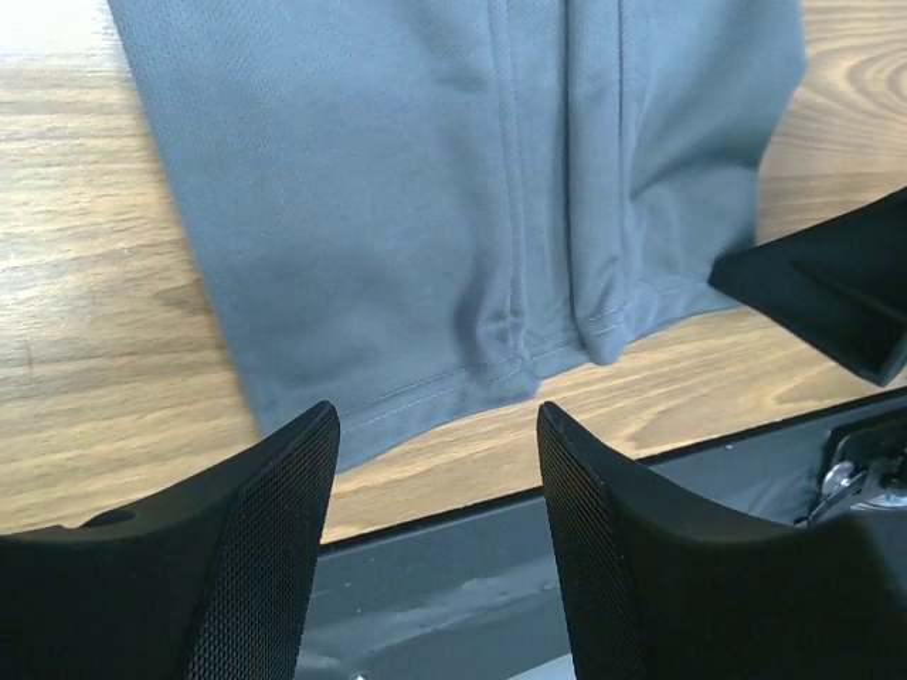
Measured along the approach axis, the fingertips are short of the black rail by 0.013 m.
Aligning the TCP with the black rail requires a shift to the right.
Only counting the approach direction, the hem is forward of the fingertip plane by 0.042 m.
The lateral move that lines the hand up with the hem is 0.006 m left.
